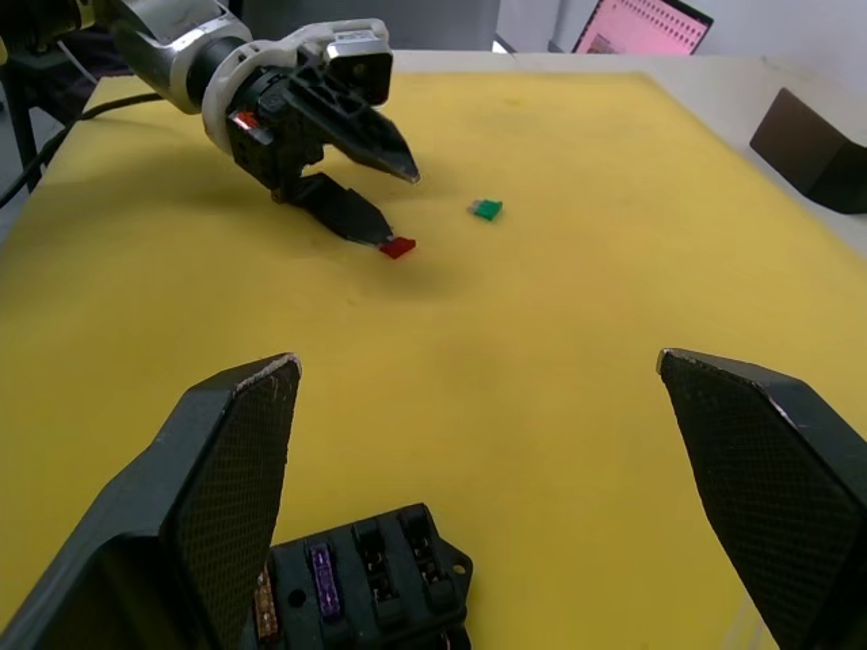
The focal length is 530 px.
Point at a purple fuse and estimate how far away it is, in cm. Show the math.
Pixel: (321, 573)
Endpoints: (318, 545), (333, 619)
Apparent size = sqrt((333 - 318)^2 + (619 - 545)^2) = 76 px
Actual size ≈ 2.3 cm
Depth = focal length * actual size / apparent size = 530 * 2.3 / 76 = 16.0 cm
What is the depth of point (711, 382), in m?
0.09
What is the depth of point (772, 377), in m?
0.08
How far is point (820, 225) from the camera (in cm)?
42.7
